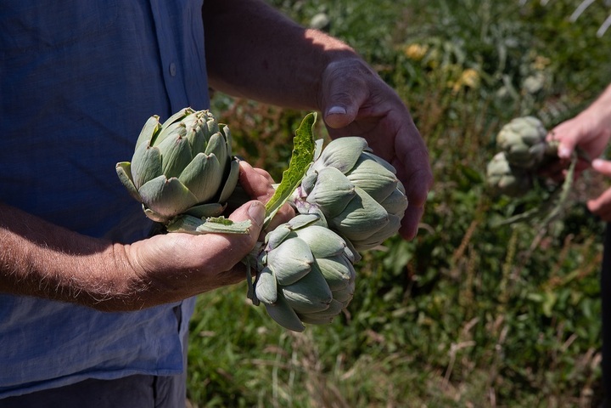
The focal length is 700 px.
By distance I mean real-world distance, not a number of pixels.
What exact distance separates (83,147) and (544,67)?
387cm

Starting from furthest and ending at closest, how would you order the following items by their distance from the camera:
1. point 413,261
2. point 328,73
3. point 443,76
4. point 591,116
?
point 443,76
point 413,261
point 591,116
point 328,73

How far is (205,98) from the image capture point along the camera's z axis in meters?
1.60

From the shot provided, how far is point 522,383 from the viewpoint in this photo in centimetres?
280

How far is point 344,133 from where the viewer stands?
162cm

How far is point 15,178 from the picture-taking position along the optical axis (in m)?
1.25

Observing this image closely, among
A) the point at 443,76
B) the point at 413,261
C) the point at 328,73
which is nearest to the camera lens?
the point at 328,73

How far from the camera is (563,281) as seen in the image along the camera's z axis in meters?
3.05

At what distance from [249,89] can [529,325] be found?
69.4 inches

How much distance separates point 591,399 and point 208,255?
2260 mm

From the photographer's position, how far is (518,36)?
4.77m

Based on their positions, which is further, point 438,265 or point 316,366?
point 438,265

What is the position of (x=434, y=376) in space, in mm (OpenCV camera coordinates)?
(515, 692, 2807)

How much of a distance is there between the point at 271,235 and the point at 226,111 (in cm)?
239

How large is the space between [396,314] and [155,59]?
1870mm

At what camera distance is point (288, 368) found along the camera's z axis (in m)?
2.69

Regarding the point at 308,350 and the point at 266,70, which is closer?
the point at 266,70

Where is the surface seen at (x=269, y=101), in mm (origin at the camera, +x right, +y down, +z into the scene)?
(-91, -259, 1774)

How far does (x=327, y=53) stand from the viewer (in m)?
1.61

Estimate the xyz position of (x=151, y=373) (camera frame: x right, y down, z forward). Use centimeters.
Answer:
(-33, 36, 149)

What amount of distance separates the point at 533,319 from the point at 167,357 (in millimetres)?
1884

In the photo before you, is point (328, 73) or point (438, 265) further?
point (438, 265)

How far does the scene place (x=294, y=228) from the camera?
1154 millimetres
